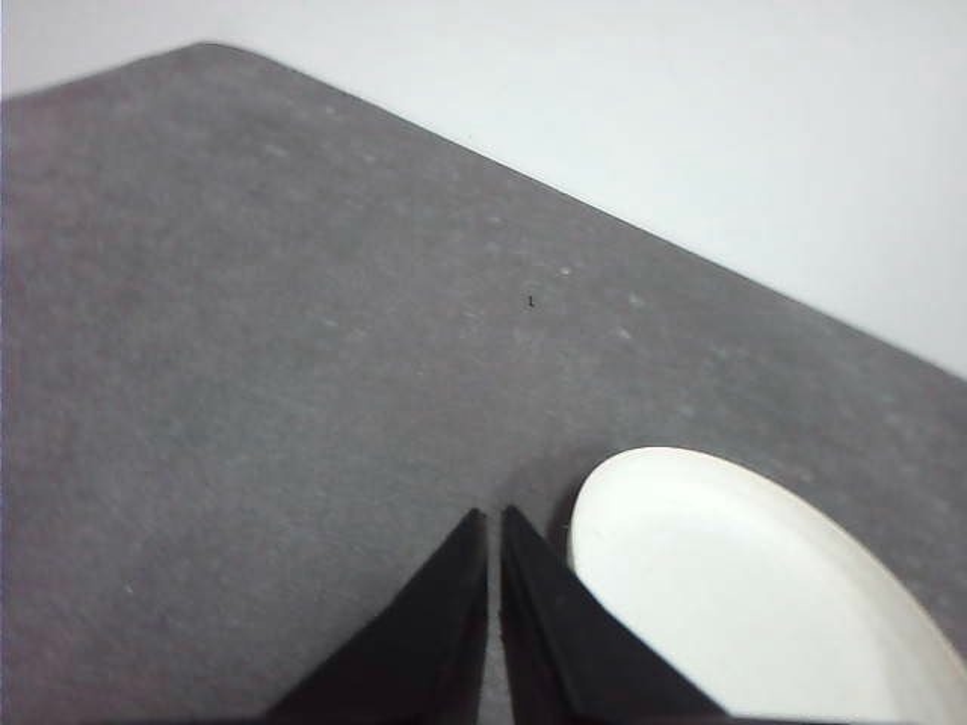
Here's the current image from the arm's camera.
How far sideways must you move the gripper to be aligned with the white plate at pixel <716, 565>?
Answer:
right 0.106 m
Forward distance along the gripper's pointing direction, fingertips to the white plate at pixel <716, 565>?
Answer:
~0.173 m
